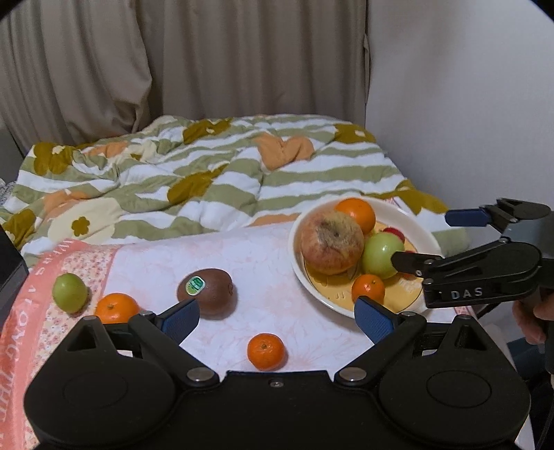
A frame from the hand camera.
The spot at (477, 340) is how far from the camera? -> Approx. 0.069 m
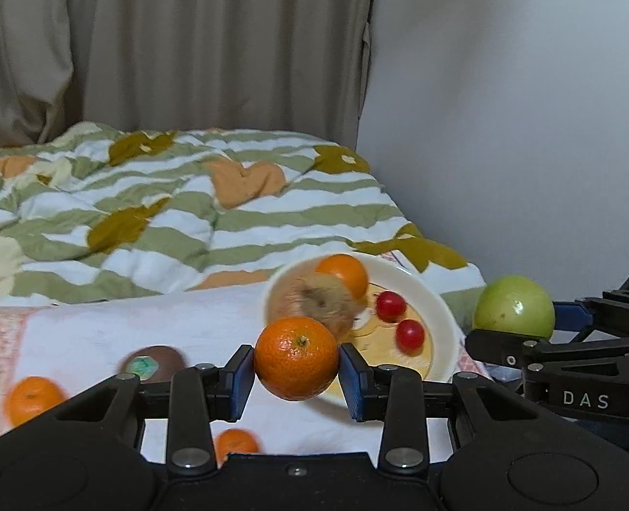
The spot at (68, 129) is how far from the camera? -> Approx. 1.079 m
